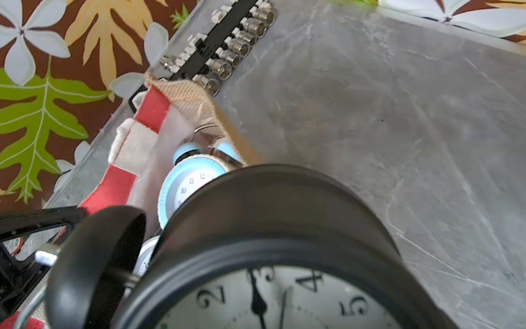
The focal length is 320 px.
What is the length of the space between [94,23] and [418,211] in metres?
0.576

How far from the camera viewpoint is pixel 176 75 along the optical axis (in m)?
0.573

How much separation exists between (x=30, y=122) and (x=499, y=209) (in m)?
0.688

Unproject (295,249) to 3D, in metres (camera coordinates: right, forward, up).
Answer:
(0.006, 0.066, -0.016)

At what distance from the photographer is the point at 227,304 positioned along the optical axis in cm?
7.0

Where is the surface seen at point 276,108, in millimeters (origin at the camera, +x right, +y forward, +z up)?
(21, 514, 85)

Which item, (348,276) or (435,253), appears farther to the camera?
(435,253)

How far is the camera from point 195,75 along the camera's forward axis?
0.560 m

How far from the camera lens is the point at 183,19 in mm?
703

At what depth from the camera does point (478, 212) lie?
395mm

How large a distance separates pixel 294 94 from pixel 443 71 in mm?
220

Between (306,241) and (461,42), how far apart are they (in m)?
0.537

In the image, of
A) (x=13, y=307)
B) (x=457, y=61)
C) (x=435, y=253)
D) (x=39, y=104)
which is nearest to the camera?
(x=13, y=307)

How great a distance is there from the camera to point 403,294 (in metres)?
0.068

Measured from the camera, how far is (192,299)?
6.9cm

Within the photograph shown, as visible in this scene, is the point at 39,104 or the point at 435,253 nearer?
the point at 435,253

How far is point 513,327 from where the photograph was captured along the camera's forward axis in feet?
1.146
